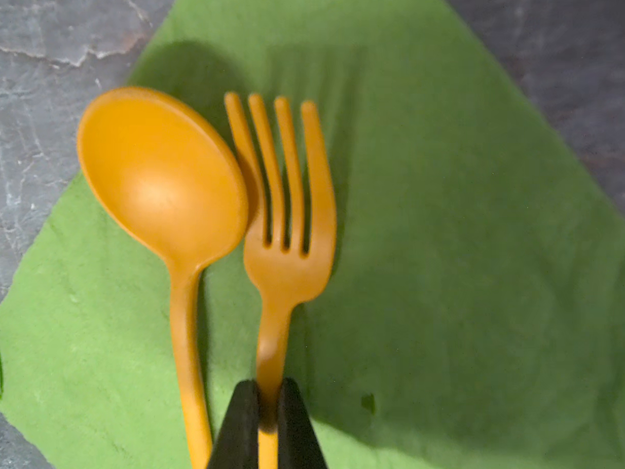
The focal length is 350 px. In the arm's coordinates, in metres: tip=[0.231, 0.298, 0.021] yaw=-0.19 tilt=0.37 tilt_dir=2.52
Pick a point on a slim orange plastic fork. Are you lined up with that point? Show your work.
Slim orange plastic fork: pixel (290, 274)
Where the gripper would land: (271, 387)
Offset right in the picture ~ 0.005 m
Offset up in the picture ~ 0.038 m
Picture right, in the arm's axes = (cos(yaw), sin(yaw)) = (cos(-0.19), sin(-0.19)) = (0.982, -0.189)
Picture up, in the arm's axes = (-sin(yaw), cos(yaw)) = (0.189, 0.982)
Move = offset right * picture right + offset up * picture up = 0.005 * (0.982, -0.189) + 0.038 * (0.189, 0.982) = (0.012, 0.036) m
Goal = tip + move = (0.231, 0.298) + (0.012, 0.036) = (0.243, 0.334) m
Distance to move = sqrt(0.012**2 + 0.036**2) = 0.038 m
Lined up (within 0.02 m)? 0.038 >= 0.02, so no
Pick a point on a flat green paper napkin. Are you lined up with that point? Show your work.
Flat green paper napkin: pixel (451, 287)
Where the gripper would land: (271, 387)
Offset right in the picture ~ 0.040 m
Offset up in the picture ~ 0.038 m
Picture right, in the arm's axes = (cos(yaw), sin(yaw)) = (cos(-0.19), sin(-0.19)) = (0.982, -0.189)
Picture up, in the arm's axes = (-sin(yaw), cos(yaw)) = (0.189, 0.982)
Move = offset right * picture right + offset up * picture up = 0.040 * (0.982, -0.189) + 0.038 * (0.189, 0.982) = (0.046, 0.030) m
Goal = tip + move = (0.231, 0.298) + (0.046, 0.030) = (0.277, 0.328) m
Distance to move = sqrt(0.046**2 + 0.030**2) = 0.055 m
Lined up (within 0.02 m)? 0.055 >= 0.02, so no
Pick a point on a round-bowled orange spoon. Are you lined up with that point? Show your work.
Round-bowled orange spoon: pixel (163, 180)
Where the gripper would land: (271, 387)
Offset right in the picture ~ -0.025 m
Offset up in the picture ~ 0.057 m
Picture right, in the arm's axes = (cos(yaw), sin(yaw)) = (cos(-0.19), sin(-0.19)) = (0.982, -0.189)
Picture up, in the arm's axes = (-sin(yaw), cos(yaw)) = (0.189, 0.982)
Move = offset right * picture right + offset up * picture up = -0.025 * (0.982, -0.189) + 0.057 * (0.189, 0.982) = (-0.014, 0.061) m
Goal = tip + move = (0.231, 0.298) + (-0.014, 0.061) = (0.217, 0.359) m
Distance to move = sqrt((-0.014)**2 + 0.061**2) = 0.063 m
Lined up (within 0.02 m)? 0.063 >= 0.02, so no
